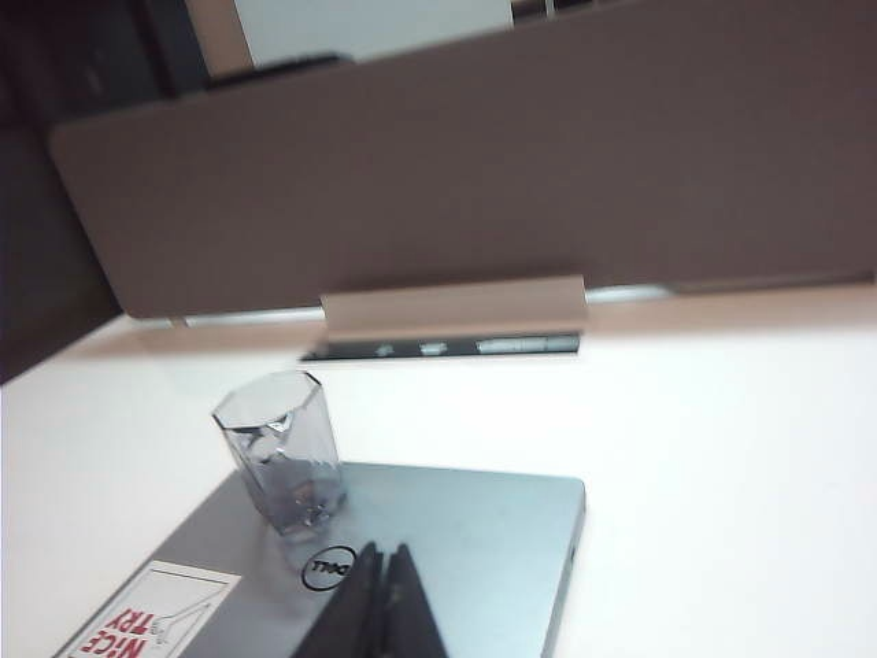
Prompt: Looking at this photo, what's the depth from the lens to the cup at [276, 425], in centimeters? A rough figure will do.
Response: Looks like 43 centimeters.

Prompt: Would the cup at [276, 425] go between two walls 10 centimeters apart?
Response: yes

